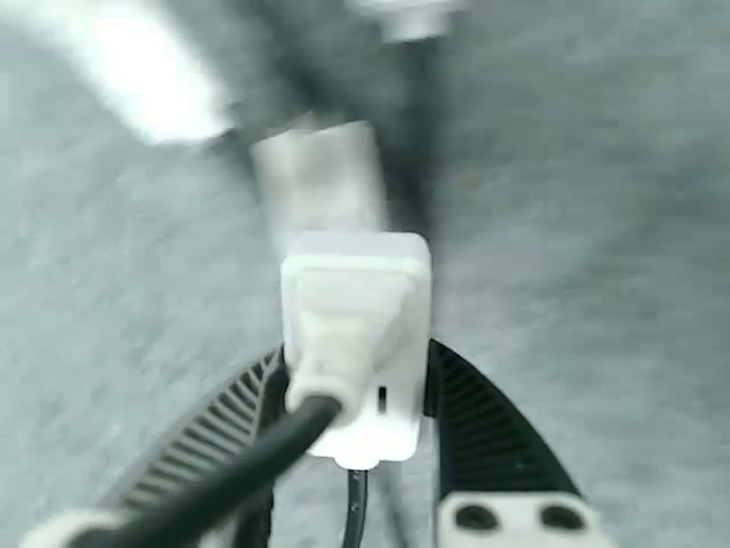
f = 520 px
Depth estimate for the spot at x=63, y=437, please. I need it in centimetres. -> 22.8
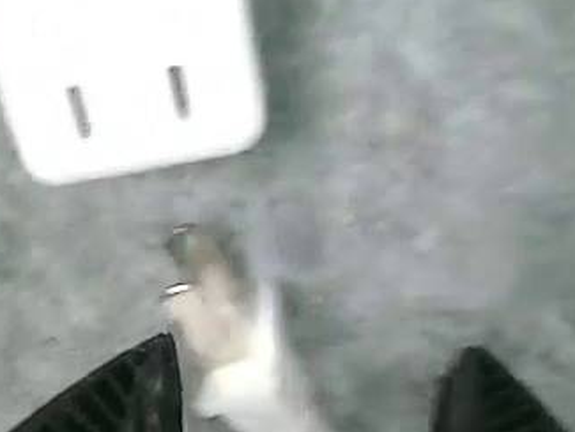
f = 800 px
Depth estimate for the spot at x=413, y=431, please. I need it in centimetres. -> 15.2
